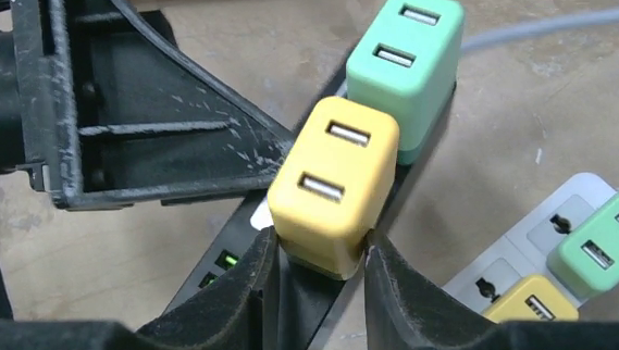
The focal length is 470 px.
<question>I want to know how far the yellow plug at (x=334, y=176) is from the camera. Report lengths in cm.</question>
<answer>11.8 centimeters</answer>
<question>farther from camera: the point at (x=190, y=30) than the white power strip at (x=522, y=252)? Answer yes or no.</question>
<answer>yes</answer>
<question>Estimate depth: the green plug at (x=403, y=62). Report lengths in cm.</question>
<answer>11.7 centimeters</answer>
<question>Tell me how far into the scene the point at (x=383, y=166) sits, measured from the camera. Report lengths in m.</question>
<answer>0.119 meters</answer>
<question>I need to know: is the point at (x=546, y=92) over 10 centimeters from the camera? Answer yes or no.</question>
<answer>yes</answer>
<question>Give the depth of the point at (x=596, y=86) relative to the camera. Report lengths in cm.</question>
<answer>27.2 centimeters</answer>
